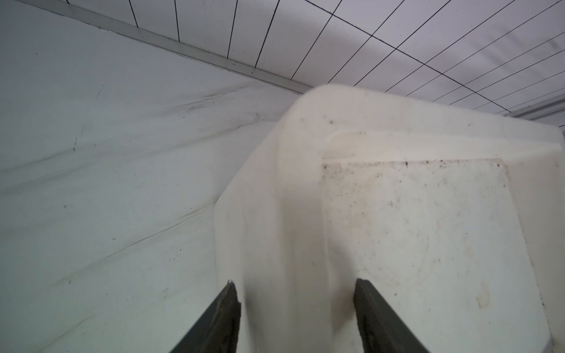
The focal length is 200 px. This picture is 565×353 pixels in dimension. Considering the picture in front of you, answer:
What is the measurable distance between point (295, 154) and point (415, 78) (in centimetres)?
46.0

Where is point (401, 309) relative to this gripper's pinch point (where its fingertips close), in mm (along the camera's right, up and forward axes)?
(60, -17, 13)

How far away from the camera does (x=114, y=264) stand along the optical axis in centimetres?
23.6

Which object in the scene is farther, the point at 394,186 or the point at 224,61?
the point at 224,61

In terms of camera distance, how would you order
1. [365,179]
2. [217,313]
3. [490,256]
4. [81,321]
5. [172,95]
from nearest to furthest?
1. [217,313]
2. [365,179]
3. [490,256]
4. [81,321]
5. [172,95]

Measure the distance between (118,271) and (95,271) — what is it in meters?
0.021

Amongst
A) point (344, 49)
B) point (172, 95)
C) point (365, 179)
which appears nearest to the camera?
point (365, 179)

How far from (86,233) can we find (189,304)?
145 mm

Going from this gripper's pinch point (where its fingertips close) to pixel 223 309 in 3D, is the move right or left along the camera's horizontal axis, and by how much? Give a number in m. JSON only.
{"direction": "left", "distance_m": 0.025}

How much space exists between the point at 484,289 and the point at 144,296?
1.108 feet

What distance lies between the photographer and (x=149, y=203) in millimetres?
261

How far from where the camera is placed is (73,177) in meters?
0.234

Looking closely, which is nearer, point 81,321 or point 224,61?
point 81,321

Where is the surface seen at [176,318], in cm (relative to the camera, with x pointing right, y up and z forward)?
(-14.8, -17.0, 25.2)

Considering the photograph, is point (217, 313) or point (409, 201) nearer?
point (217, 313)

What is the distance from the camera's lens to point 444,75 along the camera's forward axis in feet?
1.298

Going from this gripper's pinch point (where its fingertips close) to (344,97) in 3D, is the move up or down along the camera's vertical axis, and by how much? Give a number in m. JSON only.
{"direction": "up", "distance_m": 0.079}

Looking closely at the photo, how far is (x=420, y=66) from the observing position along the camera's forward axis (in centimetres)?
37.3

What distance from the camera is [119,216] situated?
0.246 metres

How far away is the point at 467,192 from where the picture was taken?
148 mm

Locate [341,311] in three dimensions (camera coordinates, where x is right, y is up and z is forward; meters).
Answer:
(0.023, -0.059, 0.092)

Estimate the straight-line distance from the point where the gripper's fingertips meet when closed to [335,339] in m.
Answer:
0.027

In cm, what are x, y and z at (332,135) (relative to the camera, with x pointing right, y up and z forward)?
(1.4, 1.4, 7.0)

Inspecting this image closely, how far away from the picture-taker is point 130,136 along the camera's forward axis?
0.872ft

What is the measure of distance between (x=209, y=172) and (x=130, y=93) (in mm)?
144

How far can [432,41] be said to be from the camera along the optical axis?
323mm

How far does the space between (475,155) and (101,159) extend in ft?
1.287
